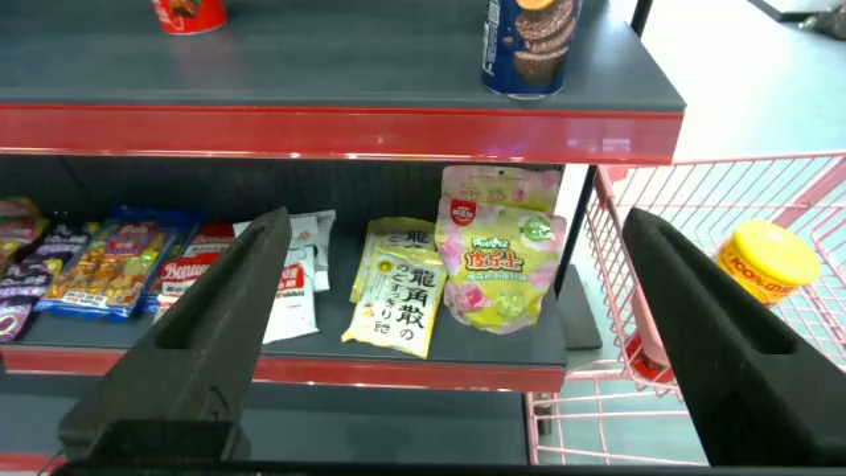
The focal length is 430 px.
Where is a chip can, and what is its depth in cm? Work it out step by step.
Pixel: (530, 25)
Opposite edges: (484, 46), (567, 50)
Span in pixels = √((567 − 484)² + (50 − 46)²) = 83 px
True span ≈ 6.0 cm
Distance from the camera = focal length × true span ÷ span in pixels = 430 × 6.0 ÷ 83 = 31.1 cm
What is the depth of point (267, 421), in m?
0.993
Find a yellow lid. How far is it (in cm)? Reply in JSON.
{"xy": [776, 251], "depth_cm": 37.1}
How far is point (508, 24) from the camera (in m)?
0.298
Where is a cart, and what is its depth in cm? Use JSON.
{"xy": [617, 417], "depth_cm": 106.4}
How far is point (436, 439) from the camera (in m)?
0.955
